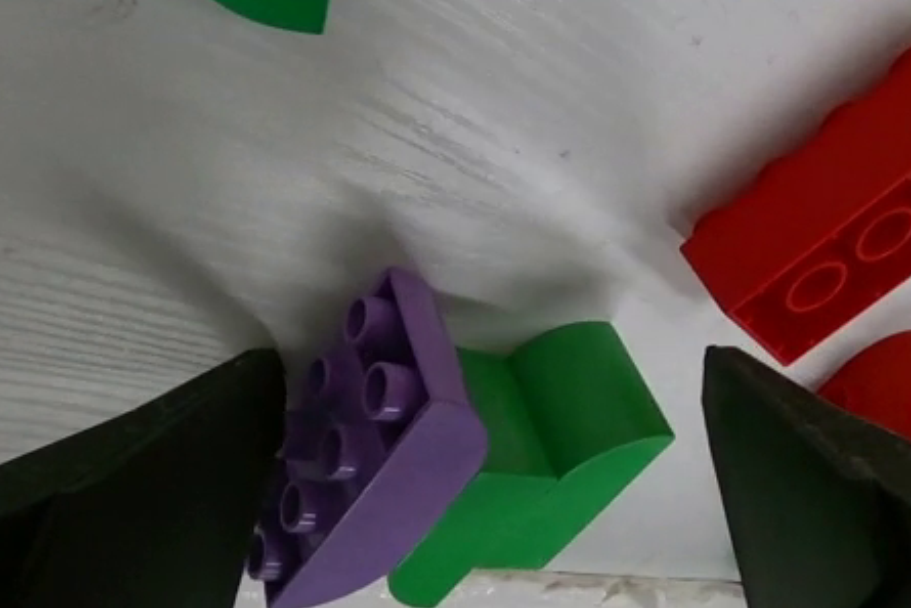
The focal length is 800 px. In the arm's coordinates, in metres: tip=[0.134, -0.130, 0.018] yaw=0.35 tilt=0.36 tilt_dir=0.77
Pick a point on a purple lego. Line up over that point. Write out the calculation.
Purple lego: at (357, 449)
Going straight down, the gripper lands at: (465, 314)
Error right in the picture ≈ -0.026 m
Error up in the picture ≈ 0.006 m, after correcting for the viewing angle (in raw pixels, the point is below the landing spot)
Picture right, in the arm's axes = (cos(yaw), sin(yaw)) = (cos(0.35), sin(0.35)) = (0.939, 0.343)
Picture up, in the arm's axes = (-sin(yaw), cos(yaw)) = (-0.343, 0.939)
Move = error right × picture right + error up × picture up = -0.026 × (0.939, 0.343) + 0.006 × (-0.343, 0.939) = (-0.026, -0.003) m
Target = tip + move = (0.134, -0.130) + (-0.026, -0.003) = (0.108, -0.133) m
Distance to move = √((-0.026)² + (-0.003)²) = 0.026 m
Lined up already (within 0.02 m)? 0.026 ≥ 0.02, so no
